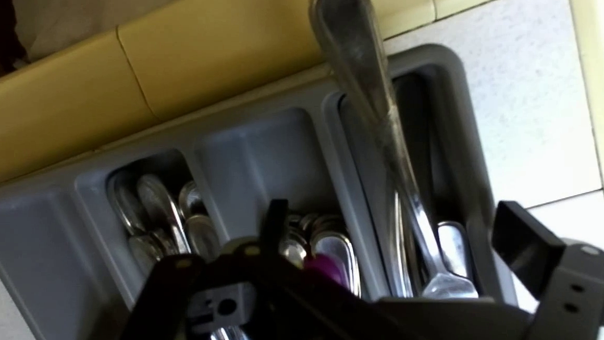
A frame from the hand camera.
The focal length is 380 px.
For this image, determine the depth of the long silver utensil near (399, 147).
A) 76.2 centimeters B) 15.4 centimeters C) 26.2 centimeters D) 44.7 centimeters
B) 15.4 centimeters
Tell me how far into the scene the point at (243, 69) sits, measured from the camera.
A) 12.3 centimeters B) 20.0 centimeters
B) 20.0 centimeters
Let me know the depth of the point at (432, 263).
A) 28.3 centimeters B) 16.9 centimeters
B) 16.9 centimeters
The point at (588, 14) is how far from the camera?
A) 9.9 centimeters B) 17.2 centimeters
B) 17.2 centimeters
depth of the point at (577, 56)
A) 17.7 centimeters B) 9.0 centimeters
A) 17.7 centimeters
The point at (108, 42) and the point at (254, 123): which one is nearer to the camera?
A) the point at (254, 123) B) the point at (108, 42)
A) the point at (254, 123)
How far is the point at (540, 86) from me, looking through this camera?
A) 18.3 centimeters B) 39.5 centimeters
A) 18.3 centimeters
